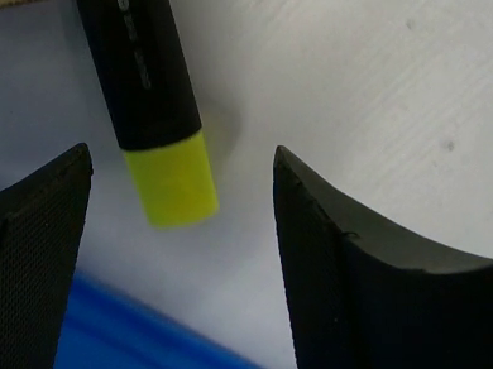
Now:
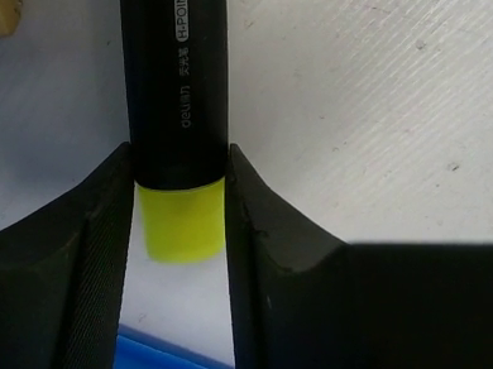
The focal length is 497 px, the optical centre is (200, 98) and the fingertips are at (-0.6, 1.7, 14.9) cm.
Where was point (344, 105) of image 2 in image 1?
[344, 80]
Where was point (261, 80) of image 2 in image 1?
[271, 53]
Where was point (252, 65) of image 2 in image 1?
[262, 38]
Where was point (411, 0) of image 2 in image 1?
out of view
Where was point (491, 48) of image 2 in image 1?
[472, 29]
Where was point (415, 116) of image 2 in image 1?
[409, 93]
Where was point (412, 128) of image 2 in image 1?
[407, 104]
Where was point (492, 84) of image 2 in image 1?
[477, 63]
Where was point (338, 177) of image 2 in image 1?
[342, 152]
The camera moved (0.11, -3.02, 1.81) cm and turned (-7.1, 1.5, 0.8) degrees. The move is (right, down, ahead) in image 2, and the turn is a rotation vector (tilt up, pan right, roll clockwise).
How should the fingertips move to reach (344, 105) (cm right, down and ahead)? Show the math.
Match in image 1: (344, 80)
Lens distortion: small
Without the rotation = (344, 80) rotated by (7.1, -1.5, -0.8) degrees = (331, 16)
Shift in y = 16 - 105 = -89 px
Pixels from centre = 16 - 98 = -82 px
Depth = (focal length · move down - pixels from centre · move ahead) / shift = (497 · (-3.02) - (-82) · 1.81) / (-89) = (-1500.94 - (-148.42)) / (-89) = -1352.52 / (-89) = 15.2 cm
Right of the camera = (x - centre x) · depth / focal length = (344 - 200) · 15.2 / 497 = 4.4 cm
Down from the camera = (y - centre y) · depth / focal length = (105 - 98) · 15.2 / 497 = 0.2 cm
From the fingertips = (right, down, depth) - fingertips = (4.4, 0.2, 15.2) - (-0.6, 1.7, 14.9) = (5.0, -1.5, 0.3) cm
Is that point where the fingertips would close? no
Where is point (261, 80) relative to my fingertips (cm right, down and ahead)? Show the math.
Match in image 1: (271, 53)
Lens distortion: small
Without the rotation = (271, 53) rotated by (7.1, -1.5, -0.8) degrees = (258, -11)
Shift in y = -11 - 80 = -91 px
Pixels from centre = -11 - 98 = -109 px
Depth = (focal length · move down - pixels from centre · move ahead) / shift = (497 · (-3.02) - (-109) · 1.81) / (-91) = (-1500.94 - (-197.29)) / (-91) = -1303.65 / (-91) = 14.3 cm
Right of the camera = (x - centre x) · depth / focal length = (261 - 200) · 14.3 / 497 = 1.8 cm
Down from the camera = (y - centre y) · depth / focal length = (80 - 98) · 14.3 / 497 = -0.5 cm
From the fingertips = (right, down, depth) - fingertips = (1.8, -0.5, 14.3) - (-0.6, 1.7, 14.9) = (2.4, -2.2, -0.6) cm
Is that point where the fingertips would close? no
